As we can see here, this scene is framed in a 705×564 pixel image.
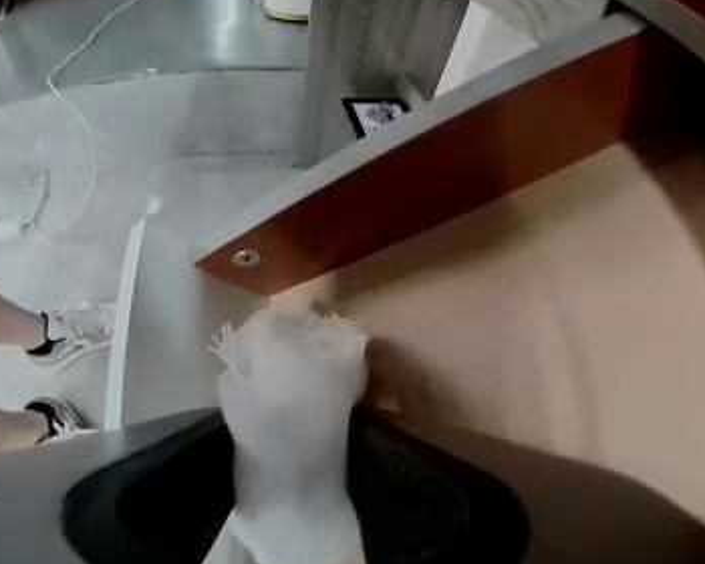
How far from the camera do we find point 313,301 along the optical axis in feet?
0.506

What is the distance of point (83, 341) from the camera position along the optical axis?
0.476m

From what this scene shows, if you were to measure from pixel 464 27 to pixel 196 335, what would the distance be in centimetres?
82.2

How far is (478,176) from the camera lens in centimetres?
10.9

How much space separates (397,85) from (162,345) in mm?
806

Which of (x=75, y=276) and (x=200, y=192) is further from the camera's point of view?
(x=200, y=192)

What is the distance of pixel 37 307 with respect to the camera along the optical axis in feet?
1.704

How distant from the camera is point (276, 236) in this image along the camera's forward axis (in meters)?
0.117

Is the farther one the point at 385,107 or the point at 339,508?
the point at 385,107

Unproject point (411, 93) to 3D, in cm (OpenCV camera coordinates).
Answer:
(15.8, -45.3, 66.5)

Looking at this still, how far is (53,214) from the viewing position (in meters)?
0.616

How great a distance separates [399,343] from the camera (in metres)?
0.128

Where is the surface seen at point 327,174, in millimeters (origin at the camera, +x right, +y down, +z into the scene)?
(-8, -36, 98)

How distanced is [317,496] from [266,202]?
0.107m

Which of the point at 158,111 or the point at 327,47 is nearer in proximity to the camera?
the point at 327,47

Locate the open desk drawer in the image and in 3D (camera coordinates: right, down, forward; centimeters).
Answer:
(454, 160), at (3.6, -4.1, 9.9)

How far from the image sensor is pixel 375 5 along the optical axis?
0.496 meters

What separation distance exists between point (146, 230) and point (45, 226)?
3.100 feet
